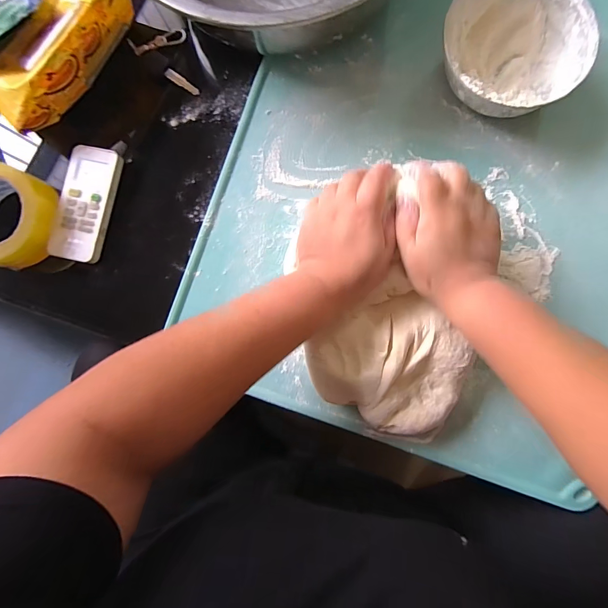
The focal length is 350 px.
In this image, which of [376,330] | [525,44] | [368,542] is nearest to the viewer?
[368,542]

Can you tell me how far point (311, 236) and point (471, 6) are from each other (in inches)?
11.56

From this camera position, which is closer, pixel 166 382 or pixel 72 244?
pixel 166 382

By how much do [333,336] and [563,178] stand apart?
30.6cm

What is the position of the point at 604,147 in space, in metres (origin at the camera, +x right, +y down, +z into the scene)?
(0.330, -0.172, 0.362)

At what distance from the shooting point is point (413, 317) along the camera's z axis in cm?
33.0

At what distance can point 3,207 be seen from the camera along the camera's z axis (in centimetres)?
44.6

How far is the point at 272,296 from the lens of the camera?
0.924 ft

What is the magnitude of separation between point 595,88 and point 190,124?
464mm

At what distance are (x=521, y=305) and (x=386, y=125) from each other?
0.843 feet

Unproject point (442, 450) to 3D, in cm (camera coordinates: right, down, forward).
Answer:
(14.9, 15.6, 36.7)

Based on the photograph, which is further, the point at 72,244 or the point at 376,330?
the point at 72,244

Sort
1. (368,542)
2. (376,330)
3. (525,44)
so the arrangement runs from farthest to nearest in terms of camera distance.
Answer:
(525,44) > (376,330) > (368,542)

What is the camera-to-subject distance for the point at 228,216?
405 millimetres

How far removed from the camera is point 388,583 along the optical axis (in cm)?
20.7

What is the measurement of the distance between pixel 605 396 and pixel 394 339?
0.158m

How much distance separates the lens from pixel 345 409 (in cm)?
37.9

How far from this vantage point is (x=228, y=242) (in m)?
0.402

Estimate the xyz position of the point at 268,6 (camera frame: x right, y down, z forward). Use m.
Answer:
(-0.041, -0.357, 0.416)

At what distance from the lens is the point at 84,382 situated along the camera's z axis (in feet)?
0.755

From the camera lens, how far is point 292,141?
0.404 metres

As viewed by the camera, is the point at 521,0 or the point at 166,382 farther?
the point at 521,0

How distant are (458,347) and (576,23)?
0.351 metres
